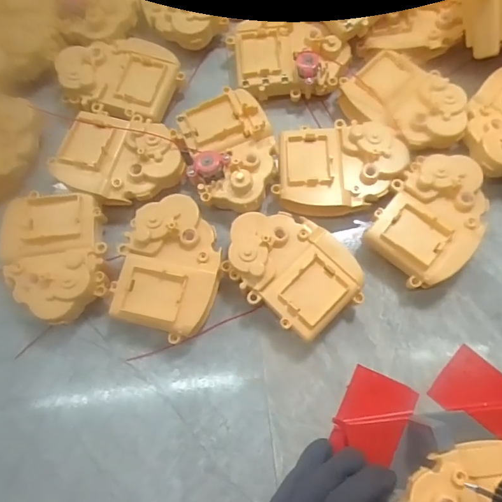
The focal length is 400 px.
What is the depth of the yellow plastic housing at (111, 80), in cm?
34.5
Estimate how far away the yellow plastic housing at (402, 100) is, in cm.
33.3
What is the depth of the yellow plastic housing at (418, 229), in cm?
30.9
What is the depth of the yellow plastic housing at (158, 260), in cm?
30.1
